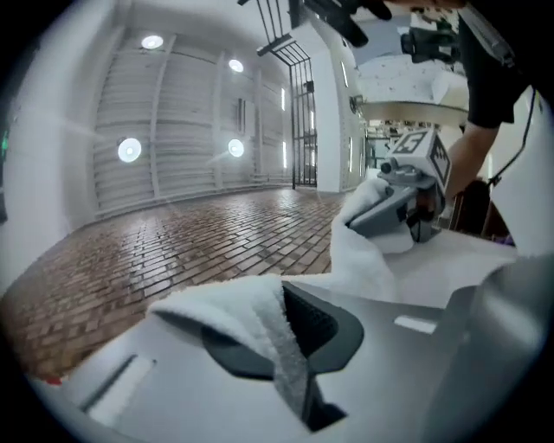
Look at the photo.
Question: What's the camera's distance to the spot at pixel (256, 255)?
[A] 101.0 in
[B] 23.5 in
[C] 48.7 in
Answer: [B] 23.5 in

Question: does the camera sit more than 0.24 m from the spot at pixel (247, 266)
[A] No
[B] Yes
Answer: [B] Yes

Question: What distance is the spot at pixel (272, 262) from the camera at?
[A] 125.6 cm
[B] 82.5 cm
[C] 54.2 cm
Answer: [C] 54.2 cm

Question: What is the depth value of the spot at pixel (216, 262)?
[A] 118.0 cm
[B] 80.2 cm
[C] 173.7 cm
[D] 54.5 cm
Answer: [D] 54.5 cm

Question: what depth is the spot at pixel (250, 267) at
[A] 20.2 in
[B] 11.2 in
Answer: [A] 20.2 in

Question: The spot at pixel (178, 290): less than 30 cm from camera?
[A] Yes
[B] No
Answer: [B] No

